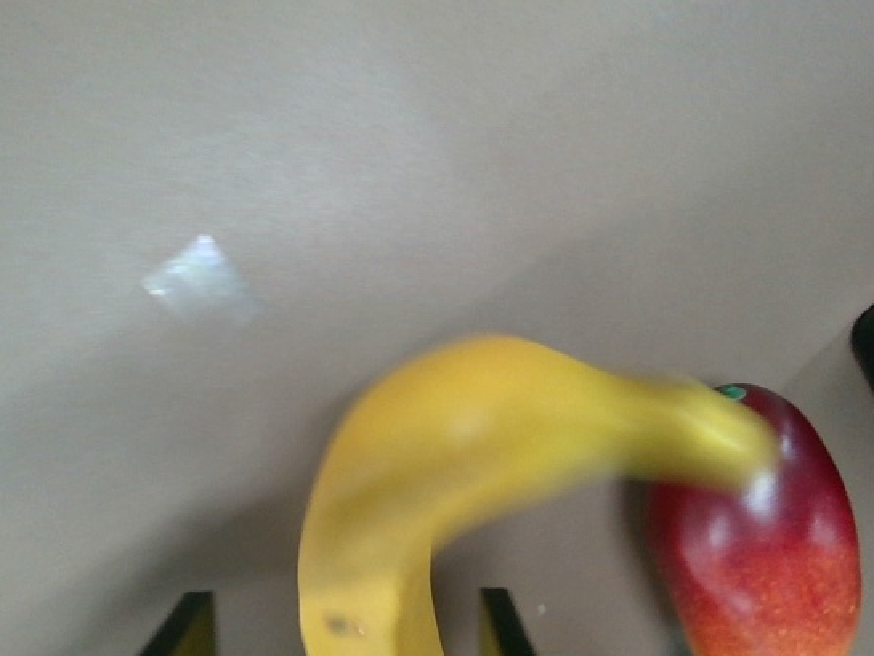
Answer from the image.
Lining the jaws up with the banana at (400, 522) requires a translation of 1.3 cm right and 3.0 cm up.
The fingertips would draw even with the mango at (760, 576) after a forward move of 2.6 cm.
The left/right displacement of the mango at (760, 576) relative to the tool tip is 12.5 cm right.
